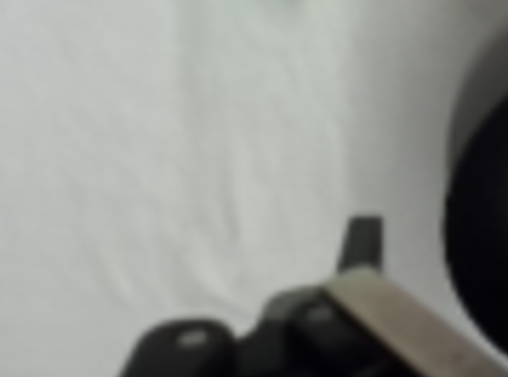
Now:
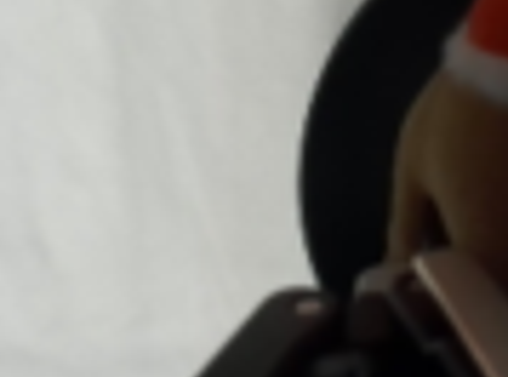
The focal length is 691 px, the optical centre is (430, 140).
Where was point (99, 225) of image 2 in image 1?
[275, 213]
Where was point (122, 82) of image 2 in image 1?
[301, 117]
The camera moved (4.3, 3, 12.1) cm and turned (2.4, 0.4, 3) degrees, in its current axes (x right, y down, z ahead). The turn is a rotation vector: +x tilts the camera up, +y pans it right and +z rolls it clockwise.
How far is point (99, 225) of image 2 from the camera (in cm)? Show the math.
In image 1: (275, 213)
Lens distortion: small
With the camera's turn undone = (275, 213) rotated by (-2.4, -0.4, -3) degrees = (274, 251)
Shift in x = 274 - 99 = 175 px
Pixels from centre = 274 - 430 = -156 px
Depth = (focal length * move right - pixels from centre * move ahead) / shift = (691 * 4.3 - (-156) * 12.1) / 175 = (2971.3 - (-1887.6)) / 175 = 4858.9 / 175 = 27.8 cm
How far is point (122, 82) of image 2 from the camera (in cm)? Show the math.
In image 1: (301, 117)
Lens distortion: small
With the camera's turn undone = (301, 117) rotated by (-2.4, -0.4, -3) degrees = (296, 153)
Shift in x = 296 - 122 = 174 px
Pixels from centre = 296 - 430 = -134 px
Depth = (focal length * move right - pixels from centre * move ahead) / shift = (691 * 4.3 - (-134) * 12.1) / 174 = (2971.3 - (-1621.4)) / 174 = 4592.7 / 174 = 26.4 cm
